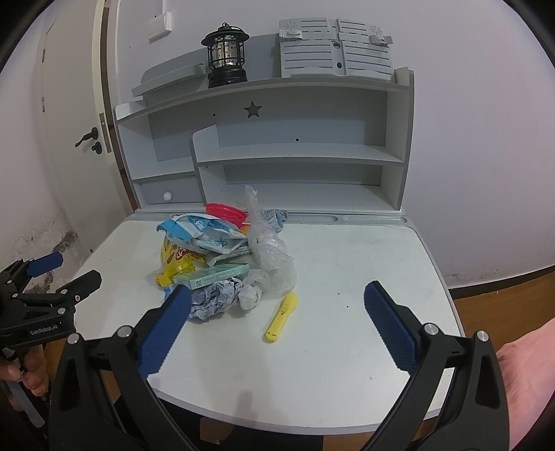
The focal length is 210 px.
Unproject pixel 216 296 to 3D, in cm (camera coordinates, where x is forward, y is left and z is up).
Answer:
(24.4, 7.5, -8.3)

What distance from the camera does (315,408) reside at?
0.156m

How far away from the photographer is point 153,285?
1.010 ft

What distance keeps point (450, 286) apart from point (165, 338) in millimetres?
1238

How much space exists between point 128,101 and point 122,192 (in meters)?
0.358

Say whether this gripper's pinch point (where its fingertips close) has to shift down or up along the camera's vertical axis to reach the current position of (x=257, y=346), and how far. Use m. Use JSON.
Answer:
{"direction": "down", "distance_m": 0.103}

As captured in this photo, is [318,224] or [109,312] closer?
[109,312]

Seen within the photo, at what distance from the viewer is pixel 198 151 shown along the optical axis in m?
0.451

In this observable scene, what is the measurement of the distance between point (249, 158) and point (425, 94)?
0.529 meters

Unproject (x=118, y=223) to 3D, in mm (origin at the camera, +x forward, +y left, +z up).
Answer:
(745, 699, 21)

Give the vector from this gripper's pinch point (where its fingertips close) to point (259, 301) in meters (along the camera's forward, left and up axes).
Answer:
(0.152, 0.027, -0.064)

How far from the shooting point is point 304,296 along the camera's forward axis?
28.2cm

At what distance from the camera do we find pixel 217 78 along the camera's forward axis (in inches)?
14.13

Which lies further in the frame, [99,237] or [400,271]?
[99,237]

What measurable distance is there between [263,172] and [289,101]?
0.214 meters

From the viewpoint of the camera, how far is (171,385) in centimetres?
17.5

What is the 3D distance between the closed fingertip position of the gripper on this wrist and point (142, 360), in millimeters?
91

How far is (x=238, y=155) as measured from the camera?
1.502ft

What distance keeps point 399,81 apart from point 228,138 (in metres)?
0.462

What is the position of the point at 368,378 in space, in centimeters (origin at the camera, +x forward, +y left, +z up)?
(17.5, -9.8, -16.4)

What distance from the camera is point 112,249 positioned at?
0.395 m

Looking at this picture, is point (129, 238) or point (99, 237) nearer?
point (129, 238)

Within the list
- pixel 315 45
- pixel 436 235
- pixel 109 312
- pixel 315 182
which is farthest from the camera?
pixel 436 235

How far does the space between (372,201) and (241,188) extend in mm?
353

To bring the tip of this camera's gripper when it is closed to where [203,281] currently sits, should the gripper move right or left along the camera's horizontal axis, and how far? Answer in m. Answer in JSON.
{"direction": "left", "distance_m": 0.093}

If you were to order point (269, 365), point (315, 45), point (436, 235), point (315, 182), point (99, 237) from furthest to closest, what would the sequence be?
1. point (99, 237)
2. point (436, 235)
3. point (315, 182)
4. point (315, 45)
5. point (269, 365)

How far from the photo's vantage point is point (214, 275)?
0.842 feet
